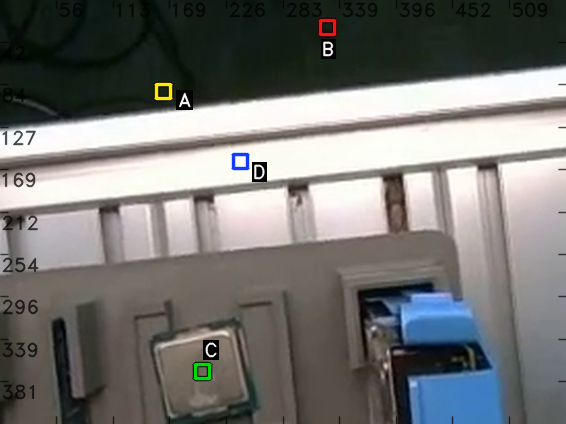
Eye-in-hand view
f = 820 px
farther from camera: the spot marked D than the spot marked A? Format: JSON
{"estimate": false}

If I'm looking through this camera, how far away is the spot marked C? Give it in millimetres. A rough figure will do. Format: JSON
{"estimate_mm": 325}

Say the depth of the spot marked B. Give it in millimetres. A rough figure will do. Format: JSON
{"estimate_mm": 1169}

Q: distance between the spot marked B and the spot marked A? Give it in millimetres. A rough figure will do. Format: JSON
{"estimate_mm": 253}

